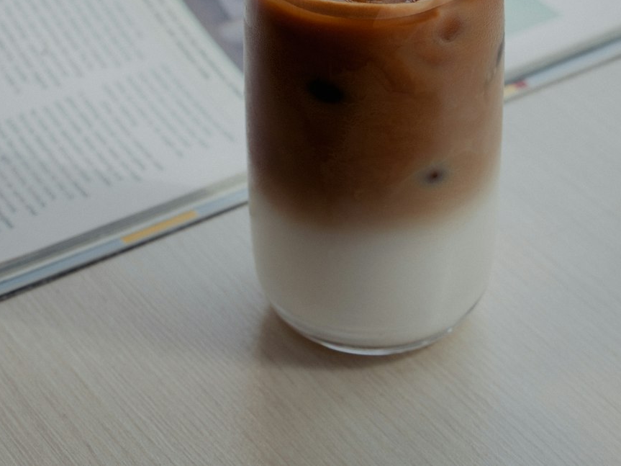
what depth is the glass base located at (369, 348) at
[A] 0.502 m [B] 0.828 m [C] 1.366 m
[A] 0.502 m
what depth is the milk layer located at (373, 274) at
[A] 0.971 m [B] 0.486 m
[B] 0.486 m
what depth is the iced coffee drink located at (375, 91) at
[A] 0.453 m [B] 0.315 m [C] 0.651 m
[A] 0.453 m
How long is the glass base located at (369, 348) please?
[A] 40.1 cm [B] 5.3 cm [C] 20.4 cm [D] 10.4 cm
[B] 5.3 cm
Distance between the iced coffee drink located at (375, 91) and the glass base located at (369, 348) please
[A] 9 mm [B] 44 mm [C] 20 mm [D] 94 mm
[D] 94 mm
